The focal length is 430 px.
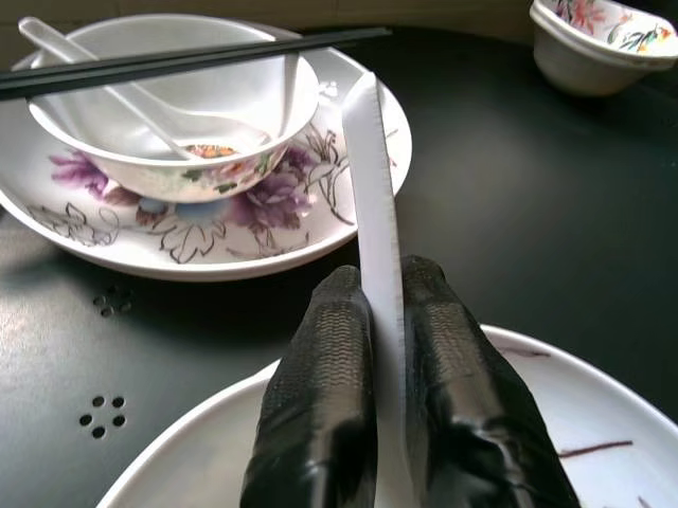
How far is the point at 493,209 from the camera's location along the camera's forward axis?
0.266 meters

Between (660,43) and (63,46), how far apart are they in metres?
0.462

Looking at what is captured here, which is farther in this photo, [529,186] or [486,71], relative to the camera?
[486,71]

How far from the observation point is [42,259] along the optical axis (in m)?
0.196

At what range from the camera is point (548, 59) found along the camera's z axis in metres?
0.380

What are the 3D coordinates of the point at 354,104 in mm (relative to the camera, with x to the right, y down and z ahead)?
(3, -28, 82)

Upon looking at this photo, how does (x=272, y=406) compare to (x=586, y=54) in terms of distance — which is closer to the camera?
(x=272, y=406)

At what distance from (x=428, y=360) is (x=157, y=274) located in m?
0.134

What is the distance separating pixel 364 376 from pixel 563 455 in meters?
0.131

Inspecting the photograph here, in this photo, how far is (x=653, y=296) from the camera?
0.790 feet

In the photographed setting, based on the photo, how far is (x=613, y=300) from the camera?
23.4cm

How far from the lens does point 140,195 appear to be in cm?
21.9

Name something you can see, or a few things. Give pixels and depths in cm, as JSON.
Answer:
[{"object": "white bowl", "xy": [235, 93], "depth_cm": 24.5}, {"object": "long white utensil", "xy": [371, 179], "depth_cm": 8.2}, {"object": "white spoon", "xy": [128, 94], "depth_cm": 21.5}]

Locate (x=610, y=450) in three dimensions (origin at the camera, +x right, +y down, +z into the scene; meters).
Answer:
(0.094, 0.068, 0.147)

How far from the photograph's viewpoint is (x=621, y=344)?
8.45 inches

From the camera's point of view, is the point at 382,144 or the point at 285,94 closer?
the point at 382,144

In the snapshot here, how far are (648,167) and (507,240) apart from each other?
177 mm

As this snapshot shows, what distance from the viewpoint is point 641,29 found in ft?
1.297
